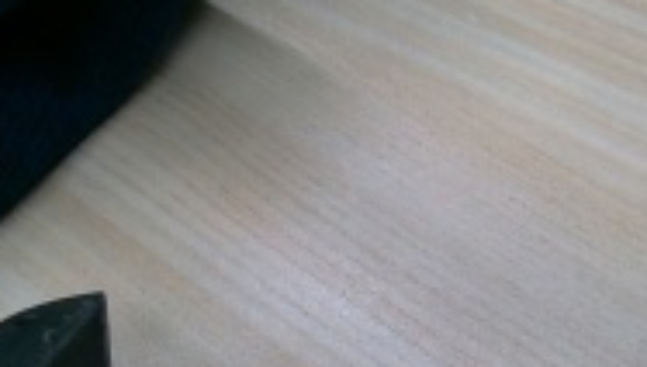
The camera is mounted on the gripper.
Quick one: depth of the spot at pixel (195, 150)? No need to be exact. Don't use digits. thirteen centimetres
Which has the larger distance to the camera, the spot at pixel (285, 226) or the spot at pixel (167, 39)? the spot at pixel (167, 39)
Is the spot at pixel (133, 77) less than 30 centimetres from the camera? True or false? true
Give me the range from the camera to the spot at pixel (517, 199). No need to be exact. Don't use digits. twelve centimetres
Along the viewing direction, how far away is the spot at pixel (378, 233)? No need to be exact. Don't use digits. twelve centimetres
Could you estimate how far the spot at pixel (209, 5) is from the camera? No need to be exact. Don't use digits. fifteen centimetres
